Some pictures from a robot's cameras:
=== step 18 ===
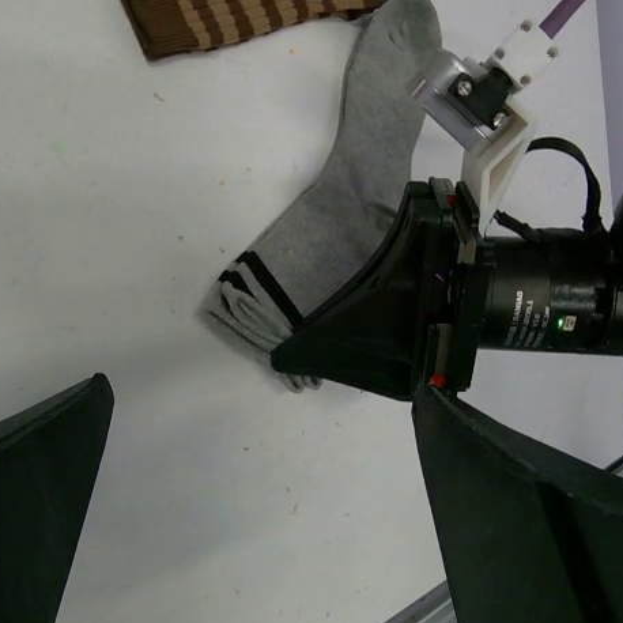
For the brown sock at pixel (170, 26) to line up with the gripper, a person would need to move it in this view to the right.
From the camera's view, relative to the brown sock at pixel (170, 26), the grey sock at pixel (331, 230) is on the right.
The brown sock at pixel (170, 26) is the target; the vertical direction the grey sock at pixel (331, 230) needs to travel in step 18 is up.
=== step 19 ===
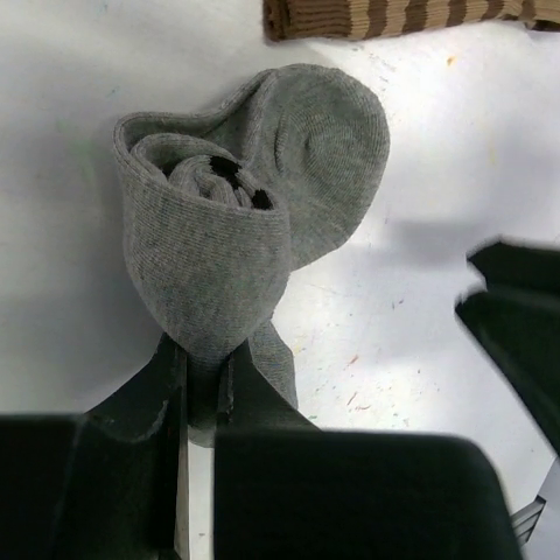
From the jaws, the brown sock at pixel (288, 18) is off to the right as seen in the photo.
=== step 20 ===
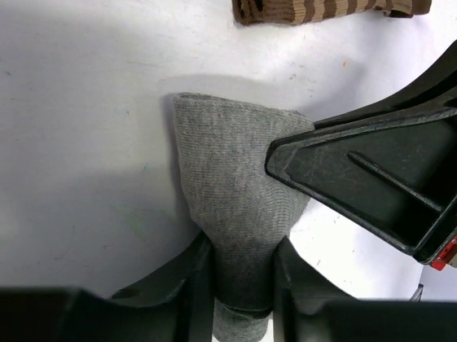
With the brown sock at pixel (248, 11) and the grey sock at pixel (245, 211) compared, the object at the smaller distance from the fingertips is the grey sock.
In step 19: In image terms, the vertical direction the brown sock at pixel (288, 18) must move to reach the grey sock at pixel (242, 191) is down.
